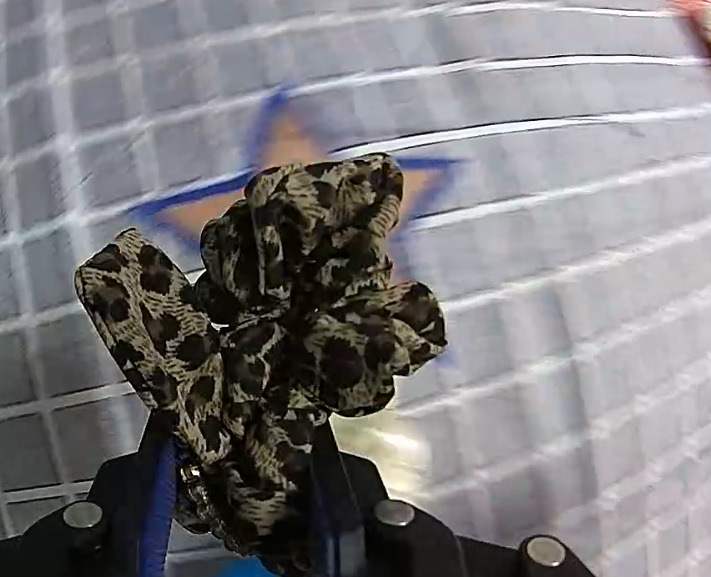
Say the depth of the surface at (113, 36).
9.2 inches
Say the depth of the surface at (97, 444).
8.1 inches
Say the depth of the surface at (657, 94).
11.8 inches
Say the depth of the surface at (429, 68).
10.4 inches
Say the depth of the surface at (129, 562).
2.6 inches
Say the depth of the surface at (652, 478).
10.2 inches
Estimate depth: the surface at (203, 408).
3.8 inches
